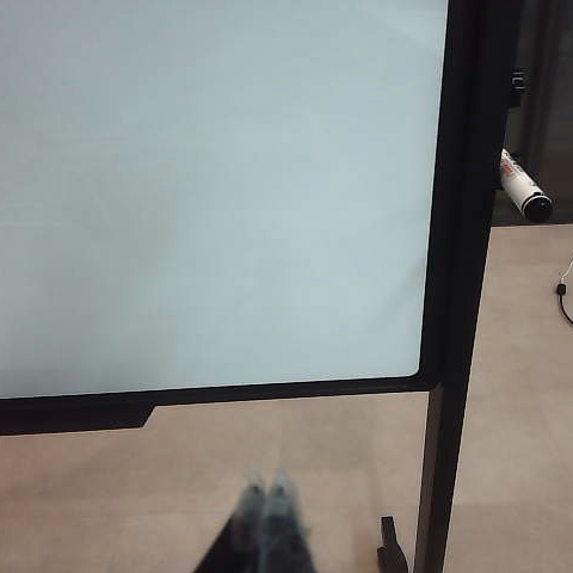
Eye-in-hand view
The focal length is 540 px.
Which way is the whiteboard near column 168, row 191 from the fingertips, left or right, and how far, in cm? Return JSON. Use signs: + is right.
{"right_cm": -9.3}
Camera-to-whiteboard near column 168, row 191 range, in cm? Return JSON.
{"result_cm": 35.4}
